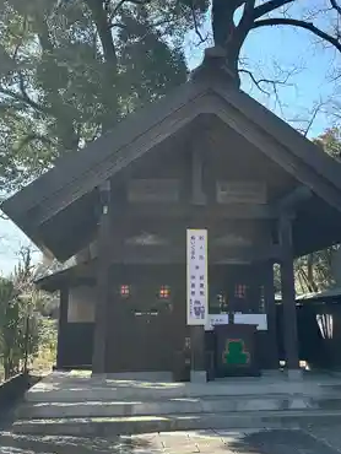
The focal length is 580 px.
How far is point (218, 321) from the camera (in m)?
9.125
